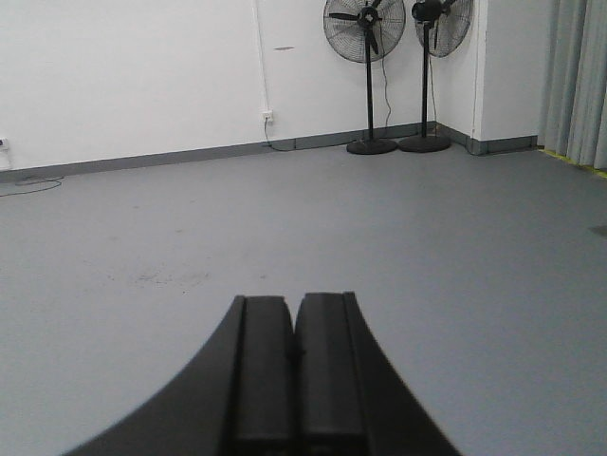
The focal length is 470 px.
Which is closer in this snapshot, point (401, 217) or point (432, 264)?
point (432, 264)

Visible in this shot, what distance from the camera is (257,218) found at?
255.5 cm

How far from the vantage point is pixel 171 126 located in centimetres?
366.9

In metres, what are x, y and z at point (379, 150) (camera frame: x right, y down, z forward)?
(0.658, -0.427, 3.512)

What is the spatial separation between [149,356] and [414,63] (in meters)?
2.99

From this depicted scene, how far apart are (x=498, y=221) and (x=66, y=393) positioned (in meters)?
1.93

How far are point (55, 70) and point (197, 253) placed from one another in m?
2.10

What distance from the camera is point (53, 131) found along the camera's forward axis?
11.733 feet

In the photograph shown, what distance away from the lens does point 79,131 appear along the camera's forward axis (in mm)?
3600

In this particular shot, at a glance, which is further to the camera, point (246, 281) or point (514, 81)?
point (514, 81)

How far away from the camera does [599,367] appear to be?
4.373 feet

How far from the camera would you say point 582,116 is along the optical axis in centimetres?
277.4

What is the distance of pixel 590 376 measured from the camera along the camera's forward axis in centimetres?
130.5

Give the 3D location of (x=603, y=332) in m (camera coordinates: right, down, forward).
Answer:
(0.969, 0.390, 1.467)

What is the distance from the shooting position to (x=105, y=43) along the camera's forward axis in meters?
3.39

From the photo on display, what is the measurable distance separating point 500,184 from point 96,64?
287.0 centimetres
